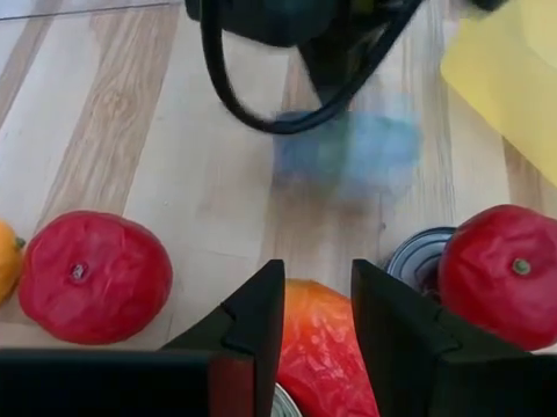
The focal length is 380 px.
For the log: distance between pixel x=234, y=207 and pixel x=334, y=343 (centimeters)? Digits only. 11.0
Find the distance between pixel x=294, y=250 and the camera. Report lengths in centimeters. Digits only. 23.8
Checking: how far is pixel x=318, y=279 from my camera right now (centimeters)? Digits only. 23.3
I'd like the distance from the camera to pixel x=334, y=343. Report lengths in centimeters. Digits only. 17.0
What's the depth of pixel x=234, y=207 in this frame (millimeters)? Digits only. 244
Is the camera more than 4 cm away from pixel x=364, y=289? yes
